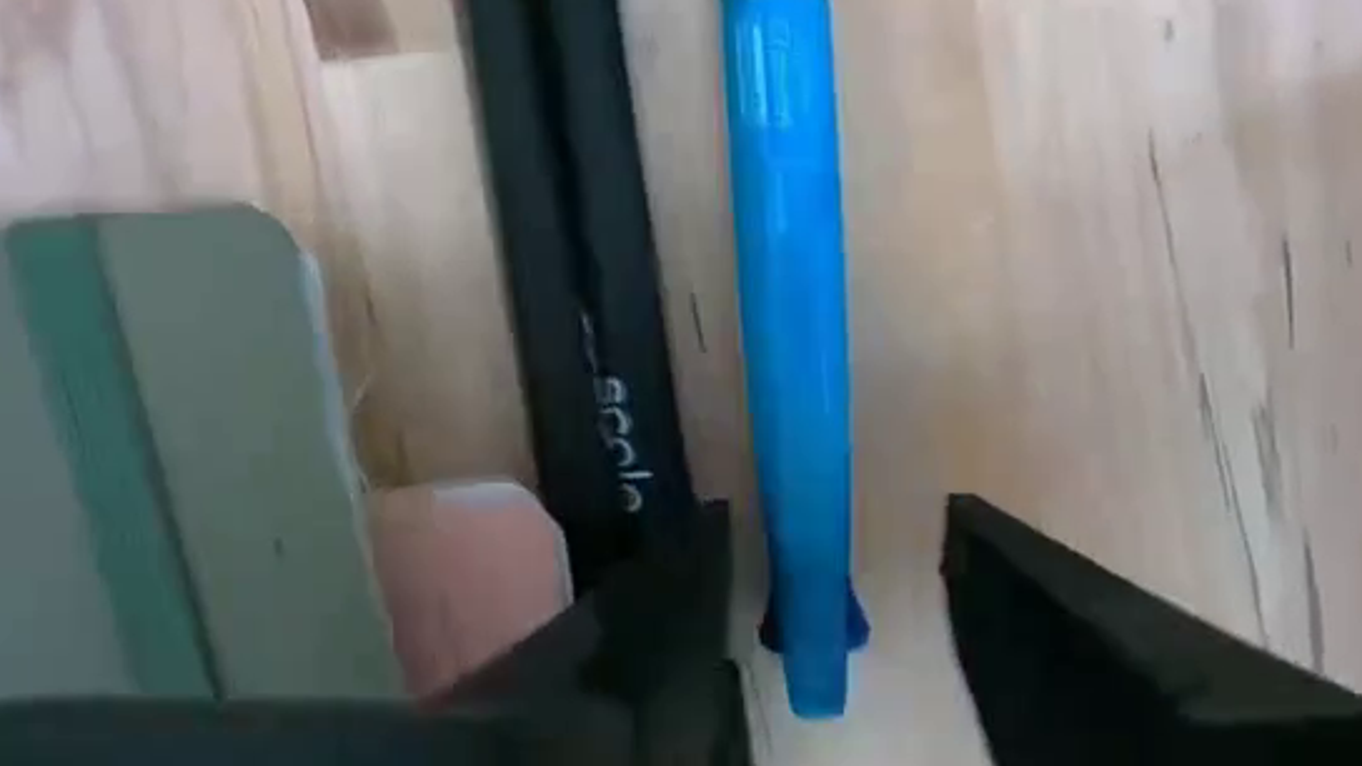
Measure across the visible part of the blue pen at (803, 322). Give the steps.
Actual span ≈ 1.3 cm
Opposite edges: (743, 327), (848, 320)
Span in pixels = √((848 - 743)² + (327 - 320)²) = 105 px
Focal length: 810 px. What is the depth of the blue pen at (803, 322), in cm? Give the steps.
Distance from the camera = focal length · actual span / span in pixels = 810 · 1.3 / 105 = 10.0 cm
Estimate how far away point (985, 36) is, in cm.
11.3
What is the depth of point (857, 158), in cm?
11.3
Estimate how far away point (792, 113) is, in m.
0.095
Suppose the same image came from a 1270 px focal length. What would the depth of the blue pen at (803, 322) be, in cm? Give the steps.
Distance from the camera = focal length · actual span / span in pixels = 1270 · 1.3 / 105 = 15.7 cm
